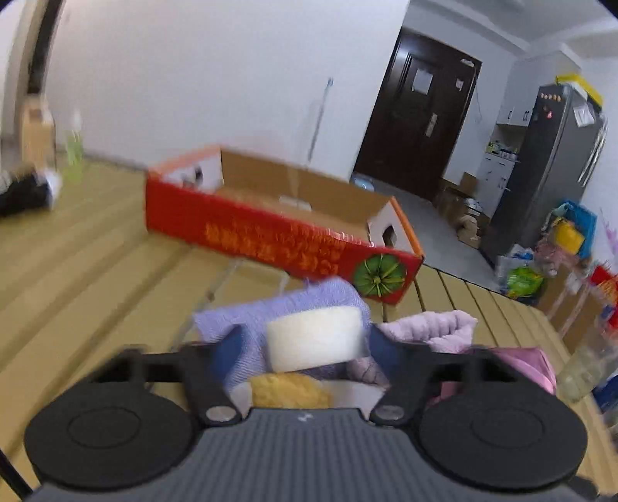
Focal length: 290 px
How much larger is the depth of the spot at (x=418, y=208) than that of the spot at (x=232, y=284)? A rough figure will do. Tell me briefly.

The spot at (x=418, y=208) is farther from the camera than the spot at (x=232, y=284) by 2.8 m.

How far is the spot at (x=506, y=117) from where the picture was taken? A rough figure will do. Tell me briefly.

The spot at (x=506, y=117) lies at roughly 2.6 m from the camera.

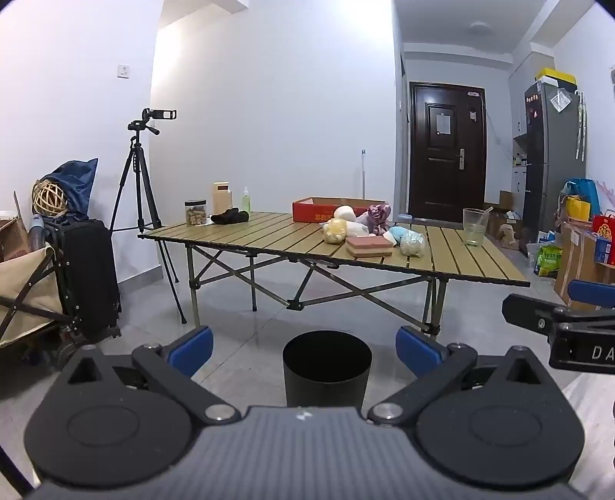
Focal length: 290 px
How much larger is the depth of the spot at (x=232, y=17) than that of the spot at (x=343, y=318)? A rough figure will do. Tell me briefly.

The spot at (x=232, y=17) is farther from the camera than the spot at (x=343, y=318) by 0.7 m.

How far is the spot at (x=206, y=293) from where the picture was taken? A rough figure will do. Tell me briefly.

The spot at (x=206, y=293) lies at roughly 1.6 m from the camera.

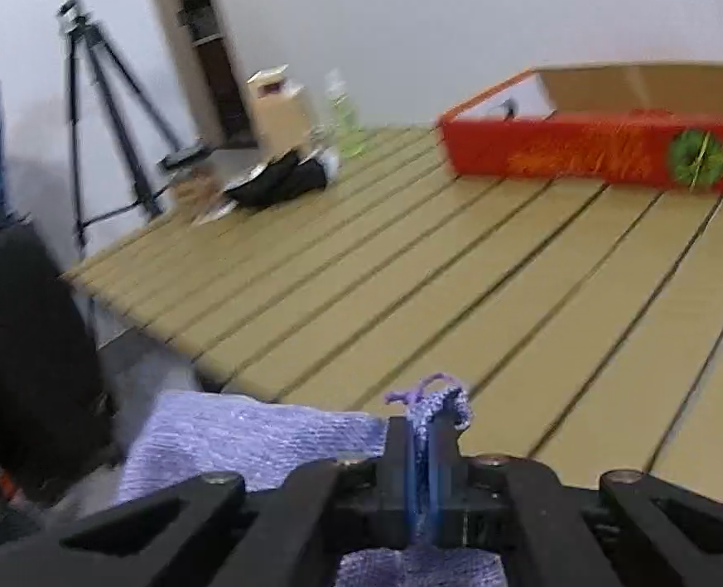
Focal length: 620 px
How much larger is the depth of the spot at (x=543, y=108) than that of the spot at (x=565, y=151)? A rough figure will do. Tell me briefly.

The spot at (x=543, y=108) is farther from the camera than the spot at (x=565, y=151) by 0.2 m.

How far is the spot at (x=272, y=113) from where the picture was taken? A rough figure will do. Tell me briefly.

The spot at (x=272, y=113) lies at roughly 0.9 m from the camera.

